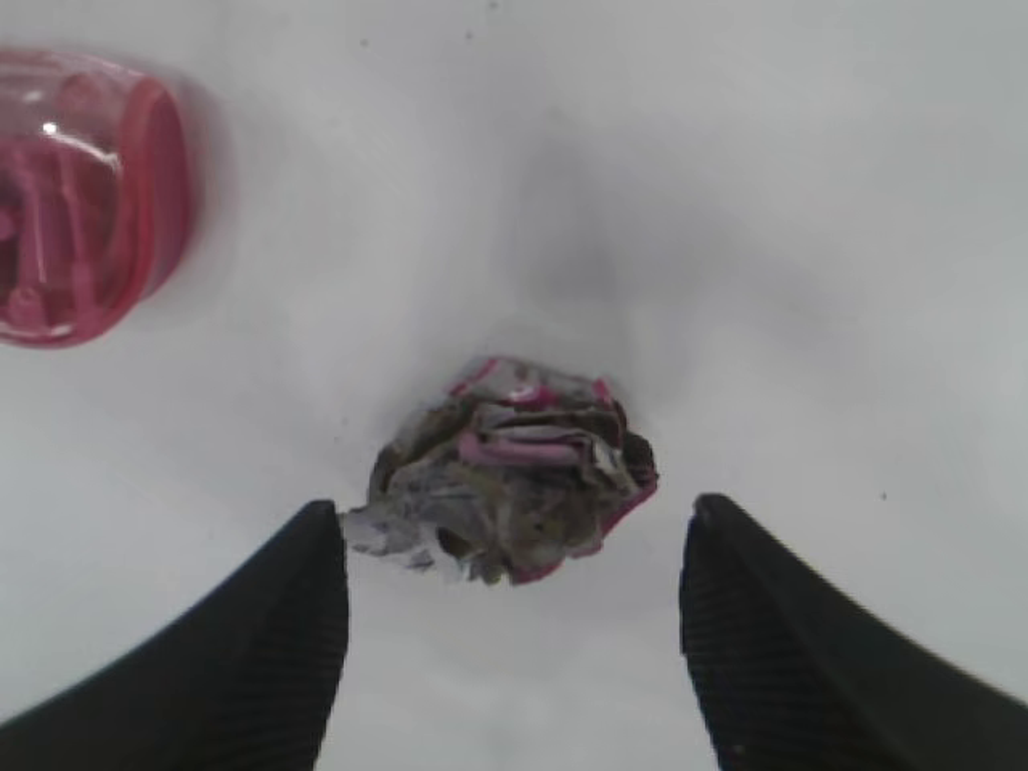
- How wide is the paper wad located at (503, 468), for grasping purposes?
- 4.8 cm.
